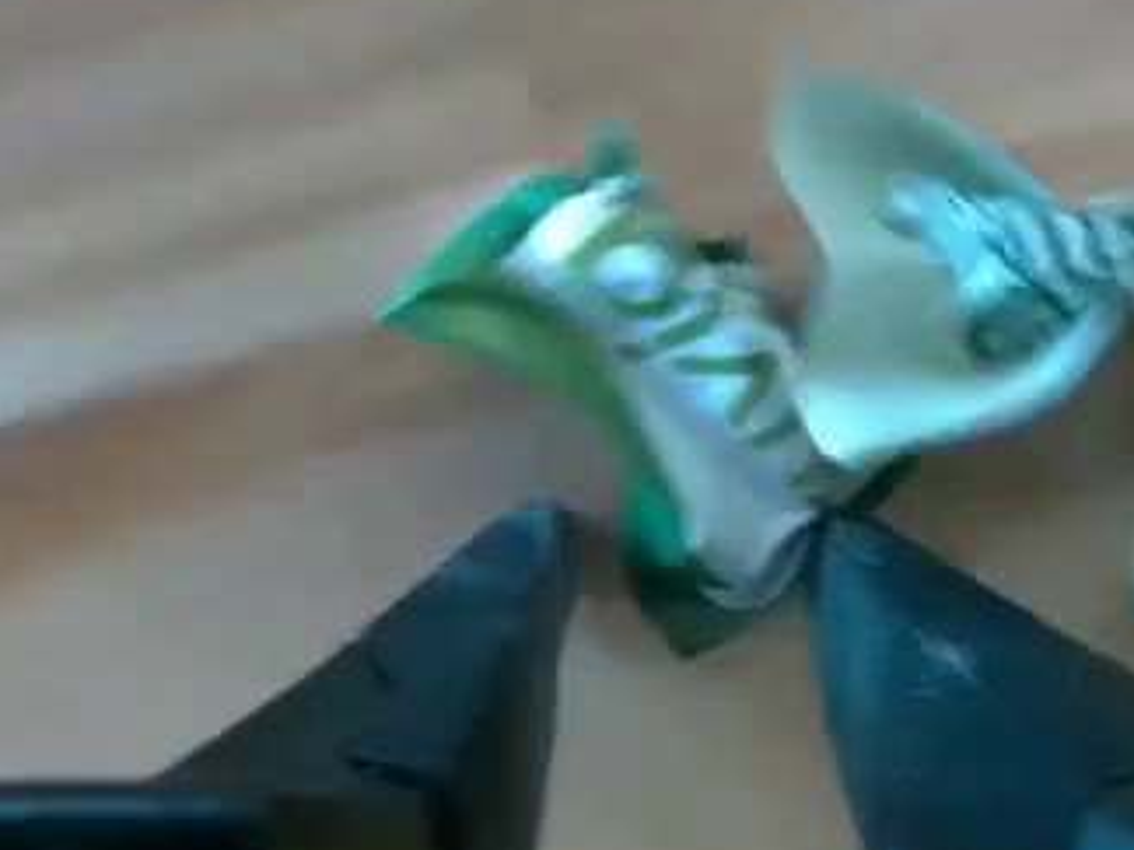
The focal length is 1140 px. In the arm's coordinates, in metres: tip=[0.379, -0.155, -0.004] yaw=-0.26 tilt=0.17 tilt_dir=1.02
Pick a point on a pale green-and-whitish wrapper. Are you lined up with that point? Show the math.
Pale green-and-whitish wrapper: at (572, 288)
Spot straight below the gripper: (698, 565)
Gap right in the picture: about -0.012 m
Gap up in the picture: about 0.029 m
Picture right, in the arm's axes = (cos(yaw), sin(yaw)) = (cos(-0.26), sin(-0.26)) = (0.966, -0.257)
Picture up, in the arm's axes = (-sin(yaw), cos(yaw)) = (0.257, 0.966)
Move = gap right * picture right + gap up * picture up = -0.012 * (0.966, -0.257) + 0.029 * (0.257, 0.966) = (-0.004, 0.031) m
Goal = tip + move = (0.379, -0.155) + (-0.004, 0.031) = (0.375, -0.124) m
Length of the move = sqrt((-0.004)^2 + 0.031^2) = 0.031 m
Lined up (within 0.02 m)? 0.031 >= 0.02, so no
